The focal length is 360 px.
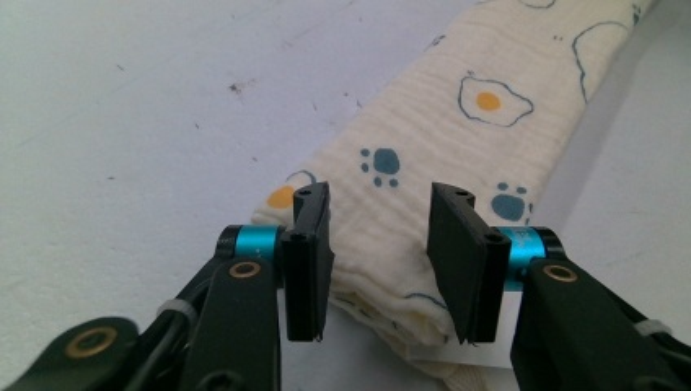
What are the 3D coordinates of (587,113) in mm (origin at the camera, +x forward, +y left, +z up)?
(173, -119, 41)

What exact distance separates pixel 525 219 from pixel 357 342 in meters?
0.063

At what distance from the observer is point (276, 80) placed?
0.171 metres

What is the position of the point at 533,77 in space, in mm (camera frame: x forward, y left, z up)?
(154, -82, 52)

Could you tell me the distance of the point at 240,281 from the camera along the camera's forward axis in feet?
0.216

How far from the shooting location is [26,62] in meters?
0.168

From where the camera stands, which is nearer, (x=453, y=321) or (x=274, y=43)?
(x=453, y=321)

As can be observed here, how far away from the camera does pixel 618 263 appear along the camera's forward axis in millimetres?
131

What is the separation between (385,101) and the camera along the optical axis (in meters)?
0.137

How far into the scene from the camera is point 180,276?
0.118 m

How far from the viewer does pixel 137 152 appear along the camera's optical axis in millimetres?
144

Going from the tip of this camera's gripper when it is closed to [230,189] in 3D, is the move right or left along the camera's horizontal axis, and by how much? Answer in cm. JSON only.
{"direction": "left", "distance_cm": 5.4}

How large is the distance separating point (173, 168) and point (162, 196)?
0.043 ft

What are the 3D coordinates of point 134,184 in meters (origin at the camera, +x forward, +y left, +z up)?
(0.136, 0.082, 0.004)

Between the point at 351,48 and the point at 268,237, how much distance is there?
0.140m

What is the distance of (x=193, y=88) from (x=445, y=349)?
152 mm

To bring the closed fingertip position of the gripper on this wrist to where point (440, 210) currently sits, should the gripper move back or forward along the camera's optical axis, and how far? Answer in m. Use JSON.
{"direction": "back", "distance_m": 0.024}

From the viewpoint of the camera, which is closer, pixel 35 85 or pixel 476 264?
pixel 476 264

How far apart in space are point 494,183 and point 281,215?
0.222ft

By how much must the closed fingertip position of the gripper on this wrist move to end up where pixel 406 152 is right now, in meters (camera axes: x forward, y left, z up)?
(0.004, -0.011, 0.022)

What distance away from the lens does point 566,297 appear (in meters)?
0.062

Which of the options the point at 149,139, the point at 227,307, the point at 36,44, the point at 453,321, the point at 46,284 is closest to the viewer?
the point at 227,307

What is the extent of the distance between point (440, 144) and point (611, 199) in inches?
3.15

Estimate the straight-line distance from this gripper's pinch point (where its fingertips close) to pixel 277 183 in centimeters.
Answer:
4.7

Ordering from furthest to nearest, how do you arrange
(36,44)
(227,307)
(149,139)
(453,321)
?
1. (36,44)
2. (149,139)
3. (453,321)
4. (227,307)

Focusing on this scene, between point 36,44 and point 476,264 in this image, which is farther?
point 36,44

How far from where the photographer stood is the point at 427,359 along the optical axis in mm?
108
